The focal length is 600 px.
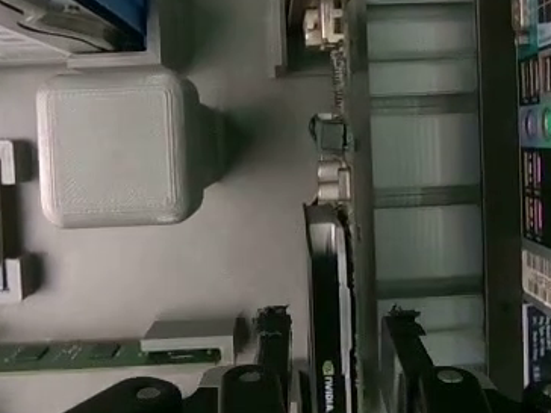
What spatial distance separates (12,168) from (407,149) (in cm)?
16.1

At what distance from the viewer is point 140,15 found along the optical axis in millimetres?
201

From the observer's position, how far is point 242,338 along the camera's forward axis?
0.839 feet

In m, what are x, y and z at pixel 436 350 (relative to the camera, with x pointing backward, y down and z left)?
(-0.261, 0.062, -0.070)

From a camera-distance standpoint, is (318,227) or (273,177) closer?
(318,227)

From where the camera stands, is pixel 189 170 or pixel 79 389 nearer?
pixel 189 170

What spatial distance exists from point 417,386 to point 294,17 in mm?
128

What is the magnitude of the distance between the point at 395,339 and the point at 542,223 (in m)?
0.115

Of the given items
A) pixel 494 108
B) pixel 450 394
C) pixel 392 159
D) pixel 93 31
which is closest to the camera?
pixel 450 394

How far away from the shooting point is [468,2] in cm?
24.2

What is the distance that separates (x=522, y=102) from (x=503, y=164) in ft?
0.085

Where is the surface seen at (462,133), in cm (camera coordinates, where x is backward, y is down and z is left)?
(-25.0, -3.1, -8.0)

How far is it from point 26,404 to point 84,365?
4.9 cm

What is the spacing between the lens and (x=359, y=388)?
18.3 cm

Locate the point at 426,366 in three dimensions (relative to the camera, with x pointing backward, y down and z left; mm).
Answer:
(-117, 31, -29)

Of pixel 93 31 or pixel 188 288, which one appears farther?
pixel 188 288

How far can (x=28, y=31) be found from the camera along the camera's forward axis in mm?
164

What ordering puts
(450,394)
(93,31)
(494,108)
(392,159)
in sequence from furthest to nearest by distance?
(392,159)
(494,108)
(93,31)
(450,394)

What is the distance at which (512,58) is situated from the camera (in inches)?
9.01

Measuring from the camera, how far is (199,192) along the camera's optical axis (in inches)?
4.83

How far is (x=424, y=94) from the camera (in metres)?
0.249

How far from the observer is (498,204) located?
0.238 m

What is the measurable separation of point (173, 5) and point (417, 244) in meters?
0.140
